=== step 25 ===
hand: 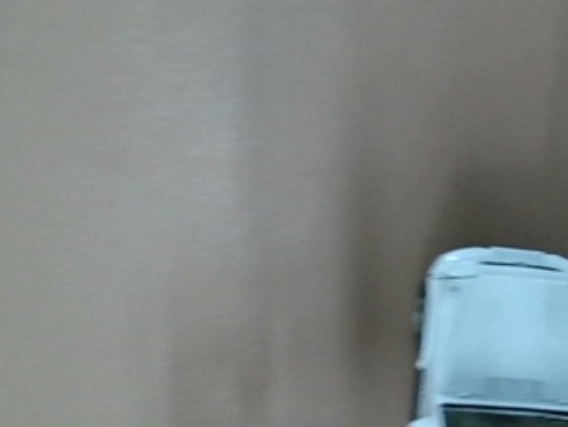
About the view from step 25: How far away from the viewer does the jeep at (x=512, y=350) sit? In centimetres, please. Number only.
18.6

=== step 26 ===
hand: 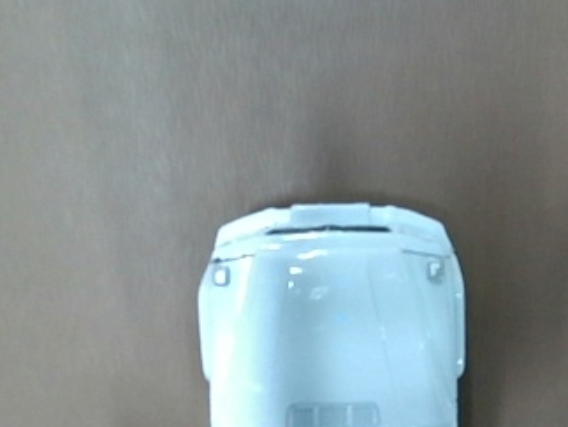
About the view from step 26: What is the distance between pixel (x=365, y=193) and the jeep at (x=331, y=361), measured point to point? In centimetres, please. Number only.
3.8

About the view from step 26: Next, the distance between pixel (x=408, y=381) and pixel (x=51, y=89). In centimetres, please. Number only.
9.5

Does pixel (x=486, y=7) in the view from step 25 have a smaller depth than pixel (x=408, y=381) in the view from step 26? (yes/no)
No

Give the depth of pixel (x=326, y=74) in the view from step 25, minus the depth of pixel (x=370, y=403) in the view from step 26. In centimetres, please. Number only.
8.4

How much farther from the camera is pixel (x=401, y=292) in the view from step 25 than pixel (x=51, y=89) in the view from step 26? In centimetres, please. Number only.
6.2

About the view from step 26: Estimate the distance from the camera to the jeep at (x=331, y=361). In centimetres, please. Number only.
13.0

